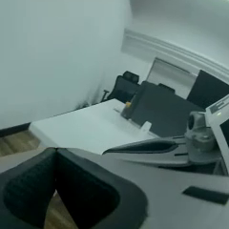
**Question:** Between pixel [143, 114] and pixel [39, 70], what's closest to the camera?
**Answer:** pixel [143, 114]

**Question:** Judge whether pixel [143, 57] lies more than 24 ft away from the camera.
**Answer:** no

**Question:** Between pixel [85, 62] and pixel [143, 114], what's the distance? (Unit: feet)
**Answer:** 4.6

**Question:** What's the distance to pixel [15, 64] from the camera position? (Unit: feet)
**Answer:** 2.8

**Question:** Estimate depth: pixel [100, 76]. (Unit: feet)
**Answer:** 9.5

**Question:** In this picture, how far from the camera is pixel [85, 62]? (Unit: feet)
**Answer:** 6.4

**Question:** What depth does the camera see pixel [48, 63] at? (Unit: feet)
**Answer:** 4.0

